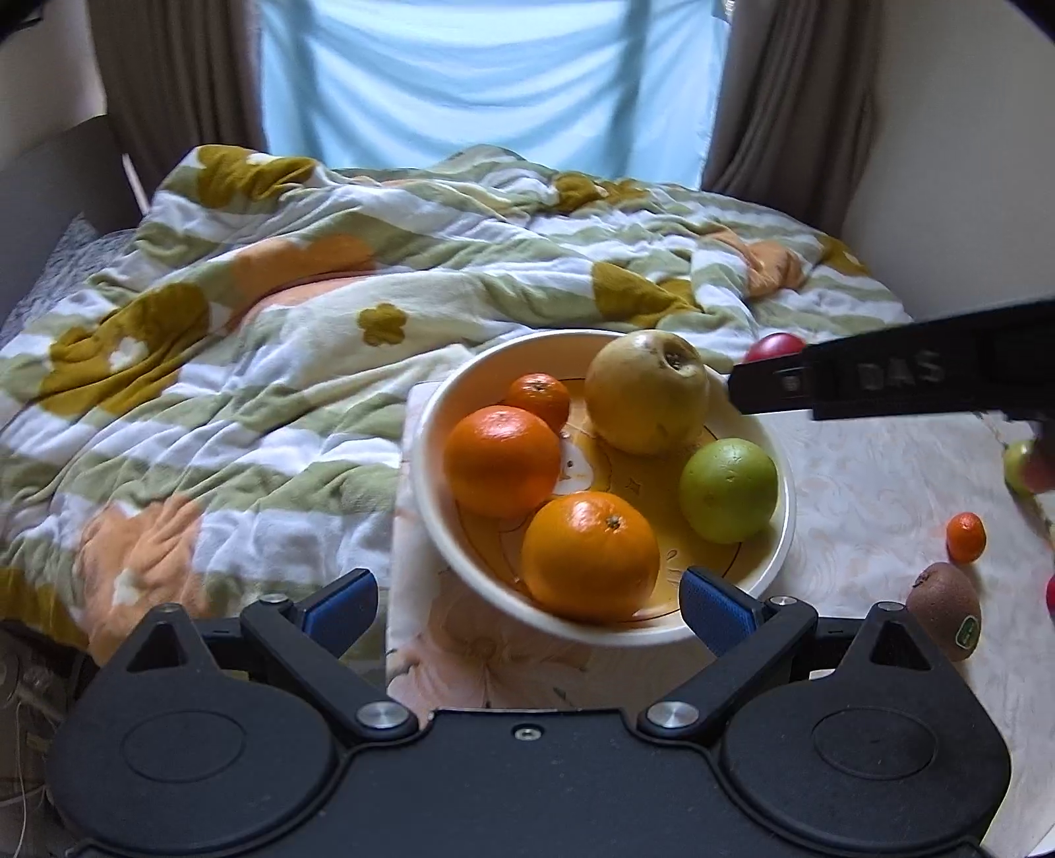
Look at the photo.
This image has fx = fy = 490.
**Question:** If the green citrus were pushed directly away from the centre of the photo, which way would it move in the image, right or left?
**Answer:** Right

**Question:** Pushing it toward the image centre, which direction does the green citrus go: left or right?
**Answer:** Left

